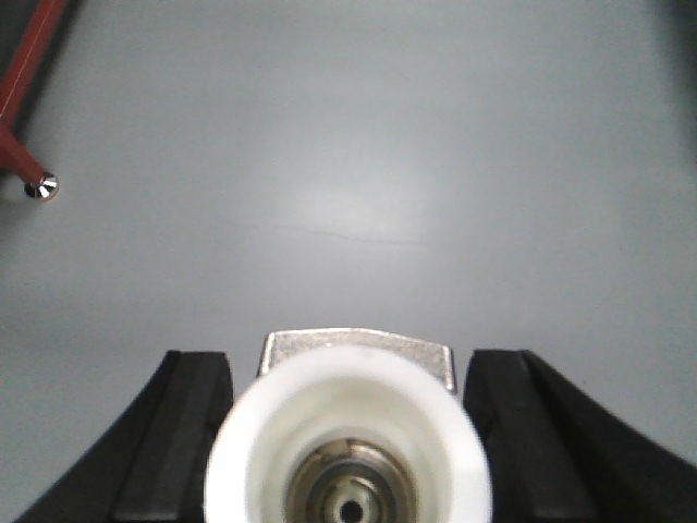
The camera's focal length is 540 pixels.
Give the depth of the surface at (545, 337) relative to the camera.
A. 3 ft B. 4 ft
B

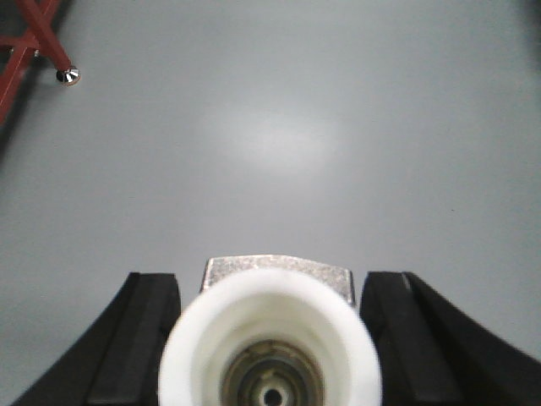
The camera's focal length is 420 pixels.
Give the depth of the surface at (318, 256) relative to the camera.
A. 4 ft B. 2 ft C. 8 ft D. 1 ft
A

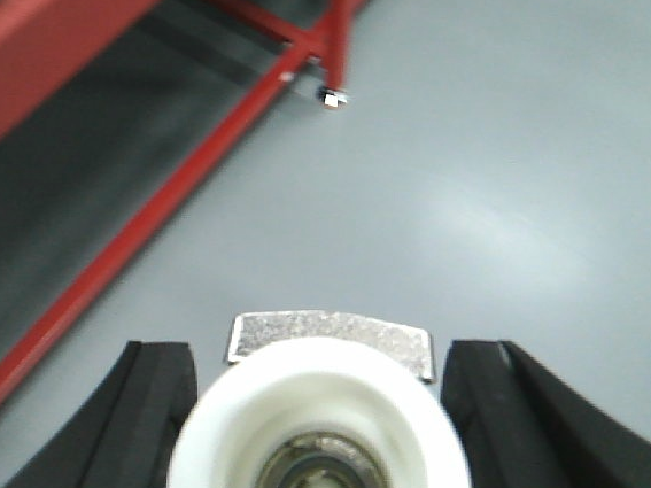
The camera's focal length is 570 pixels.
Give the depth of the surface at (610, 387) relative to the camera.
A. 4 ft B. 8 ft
A

